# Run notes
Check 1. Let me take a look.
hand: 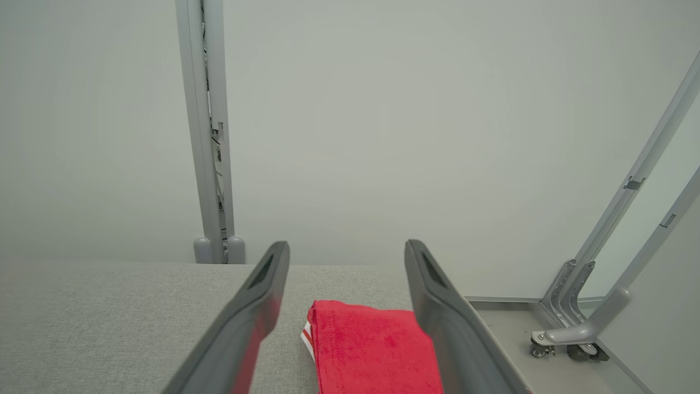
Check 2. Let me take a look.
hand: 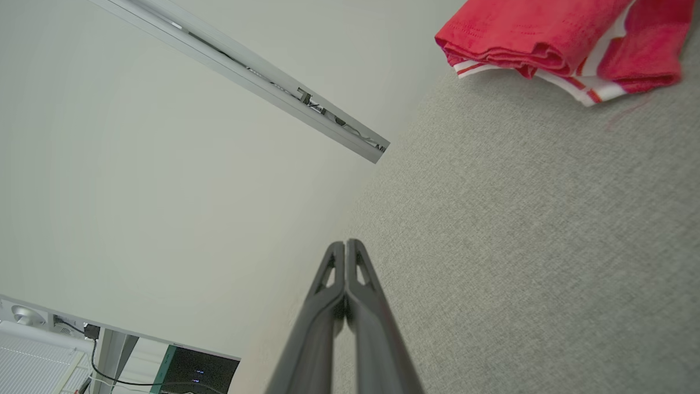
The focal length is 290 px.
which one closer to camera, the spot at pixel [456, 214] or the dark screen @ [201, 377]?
The spot at pixel [456, 214]
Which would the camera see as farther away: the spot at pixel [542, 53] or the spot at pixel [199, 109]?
The spot at pixel [199, 109]
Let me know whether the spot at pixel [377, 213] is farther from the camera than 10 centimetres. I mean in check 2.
Yes
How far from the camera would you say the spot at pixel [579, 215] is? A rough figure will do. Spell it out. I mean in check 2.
Fifteen centimetres
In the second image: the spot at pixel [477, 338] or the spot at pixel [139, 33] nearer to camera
The spot at pixel [477, 338]
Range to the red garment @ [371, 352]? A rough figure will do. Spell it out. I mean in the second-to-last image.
Twenty-three centimetres
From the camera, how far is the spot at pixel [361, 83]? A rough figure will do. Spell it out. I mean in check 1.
Fifty-seven centimetres
